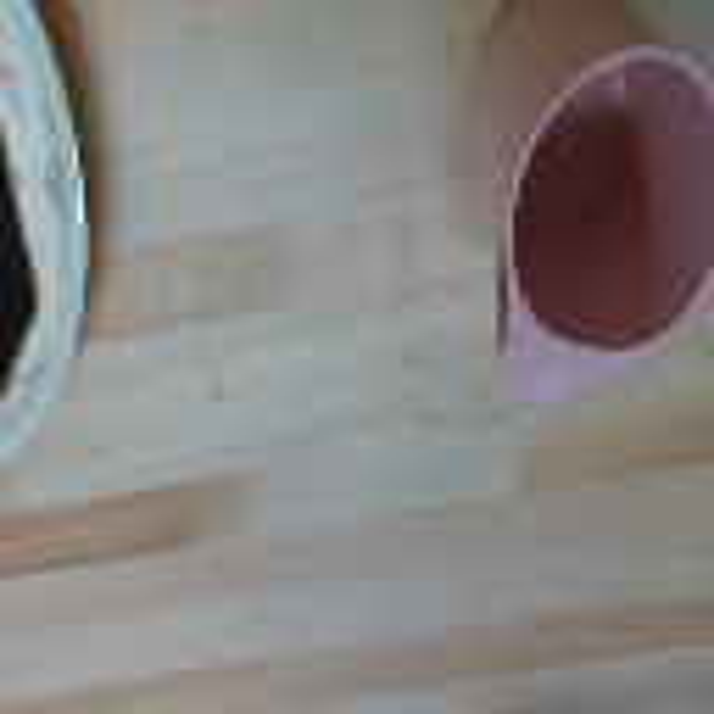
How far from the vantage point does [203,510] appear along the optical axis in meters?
0.342

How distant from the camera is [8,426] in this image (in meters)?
0.313

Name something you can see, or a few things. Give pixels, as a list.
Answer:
- pink cup (599,203)

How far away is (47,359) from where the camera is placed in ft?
1.005

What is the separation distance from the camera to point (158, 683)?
375 millimetres

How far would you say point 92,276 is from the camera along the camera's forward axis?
1.015 feet
